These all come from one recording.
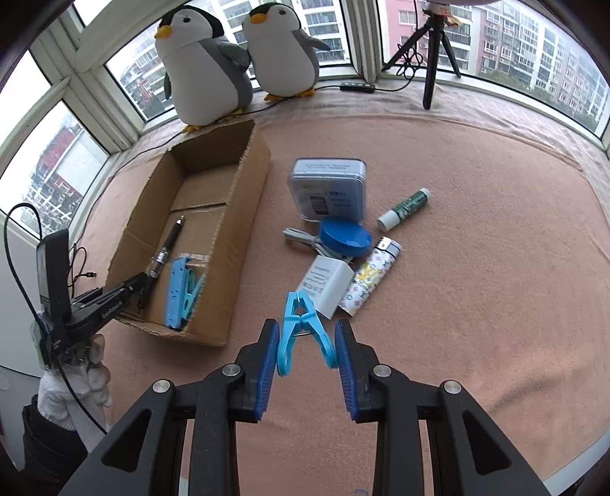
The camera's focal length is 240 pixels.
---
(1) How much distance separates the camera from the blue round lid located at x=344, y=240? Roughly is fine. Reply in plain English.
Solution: Estimated at 197 mm.
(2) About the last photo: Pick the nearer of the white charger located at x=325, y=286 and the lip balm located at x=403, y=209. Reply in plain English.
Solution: The white charger is closest.
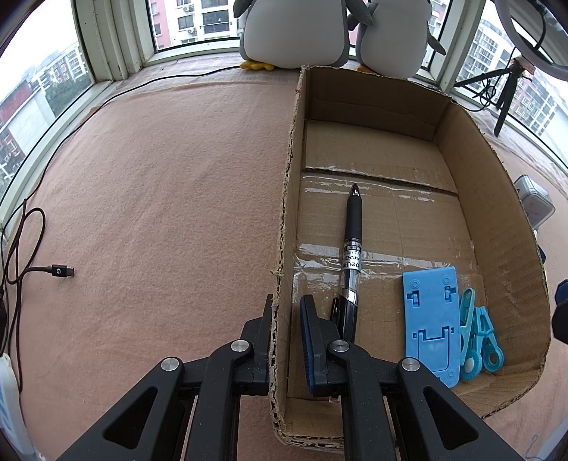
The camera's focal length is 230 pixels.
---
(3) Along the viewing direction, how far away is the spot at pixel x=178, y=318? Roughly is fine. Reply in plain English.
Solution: That's 126 mm.
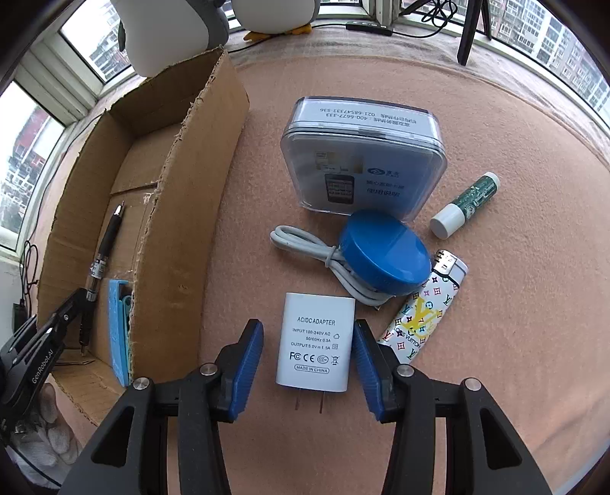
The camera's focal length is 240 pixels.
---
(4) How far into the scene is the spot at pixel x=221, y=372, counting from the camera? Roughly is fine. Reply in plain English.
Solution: The camera is 75 mm from the spot at pixel x=221, y=372.
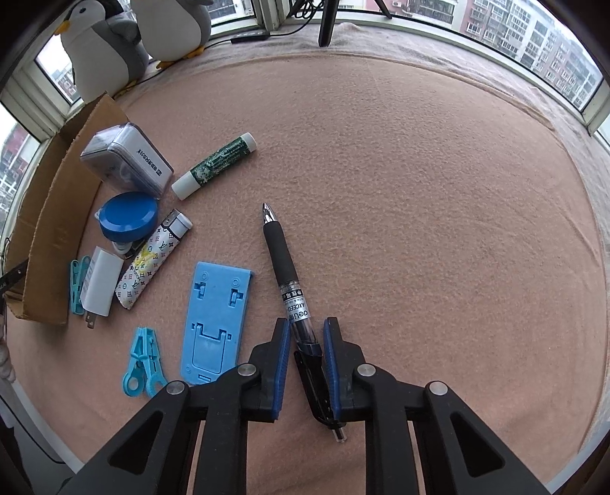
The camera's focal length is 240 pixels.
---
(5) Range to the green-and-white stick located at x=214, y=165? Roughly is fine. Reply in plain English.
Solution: Estimated at 150 mm.
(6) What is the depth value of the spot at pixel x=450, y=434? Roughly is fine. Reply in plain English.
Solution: About 44 mm from the camera.
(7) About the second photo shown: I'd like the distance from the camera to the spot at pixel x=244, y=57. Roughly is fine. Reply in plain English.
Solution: About 306 mm from the camera.
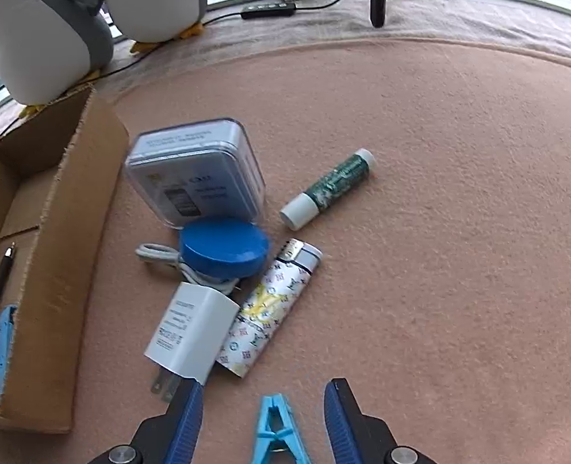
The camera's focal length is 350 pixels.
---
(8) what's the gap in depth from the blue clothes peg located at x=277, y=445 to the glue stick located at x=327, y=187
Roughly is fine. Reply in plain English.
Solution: Around 65 mm, I think.
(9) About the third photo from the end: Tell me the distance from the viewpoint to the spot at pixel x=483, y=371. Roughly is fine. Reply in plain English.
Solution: Close to 106 mm.
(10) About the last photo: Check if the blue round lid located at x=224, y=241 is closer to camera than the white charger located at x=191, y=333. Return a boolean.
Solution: false
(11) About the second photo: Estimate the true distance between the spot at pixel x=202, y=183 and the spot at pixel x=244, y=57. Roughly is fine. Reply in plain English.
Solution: Best guess: 285 mm.
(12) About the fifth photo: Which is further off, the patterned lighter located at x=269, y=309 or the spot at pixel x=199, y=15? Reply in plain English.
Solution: It's the spot at pixel x=199, y=15.
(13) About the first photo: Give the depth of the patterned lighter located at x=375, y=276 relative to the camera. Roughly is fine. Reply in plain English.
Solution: Somewhere near 203 mm.
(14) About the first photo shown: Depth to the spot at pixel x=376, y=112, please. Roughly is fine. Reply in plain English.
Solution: Approximately 319 mm.
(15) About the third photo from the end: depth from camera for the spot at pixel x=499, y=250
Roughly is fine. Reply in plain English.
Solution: Somewhere near 121 mm.
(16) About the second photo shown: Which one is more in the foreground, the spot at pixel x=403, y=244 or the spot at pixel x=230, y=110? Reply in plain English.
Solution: The spot at pixel x=403, y=244, I think.
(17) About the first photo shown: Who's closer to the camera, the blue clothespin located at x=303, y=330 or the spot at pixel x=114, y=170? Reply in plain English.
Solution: The blue clothespin located at x=303, y=330, it seems.
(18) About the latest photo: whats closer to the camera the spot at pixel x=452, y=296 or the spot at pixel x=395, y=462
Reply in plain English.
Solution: The spot at pixel x=395, y=462.
